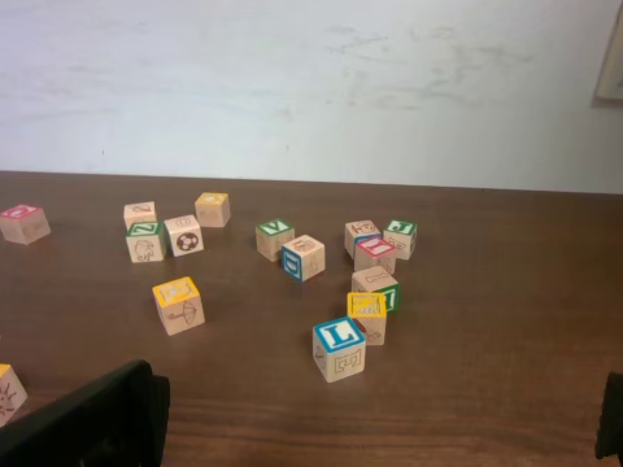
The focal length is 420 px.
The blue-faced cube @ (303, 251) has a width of 1.8 in.
